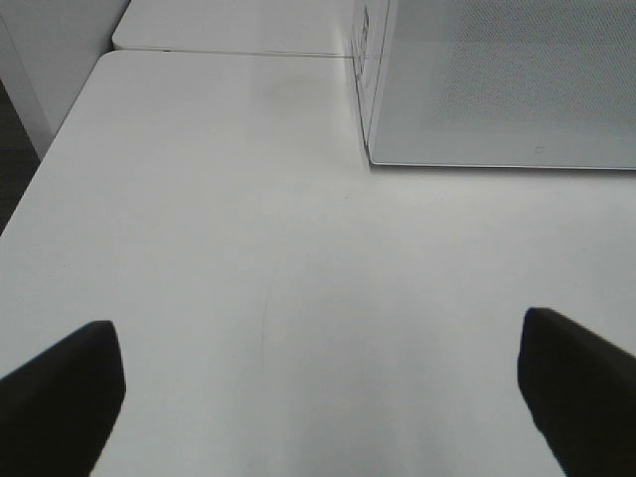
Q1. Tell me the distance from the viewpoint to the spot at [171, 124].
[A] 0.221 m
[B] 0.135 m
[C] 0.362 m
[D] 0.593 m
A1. [D]

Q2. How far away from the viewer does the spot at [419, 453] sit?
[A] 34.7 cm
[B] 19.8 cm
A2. [A]

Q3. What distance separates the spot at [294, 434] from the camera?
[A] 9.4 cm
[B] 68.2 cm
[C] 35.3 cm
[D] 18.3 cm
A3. [C]

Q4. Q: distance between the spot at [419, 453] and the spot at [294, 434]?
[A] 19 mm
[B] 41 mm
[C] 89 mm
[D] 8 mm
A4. [C]

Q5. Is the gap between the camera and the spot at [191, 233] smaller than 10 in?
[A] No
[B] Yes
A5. [A]

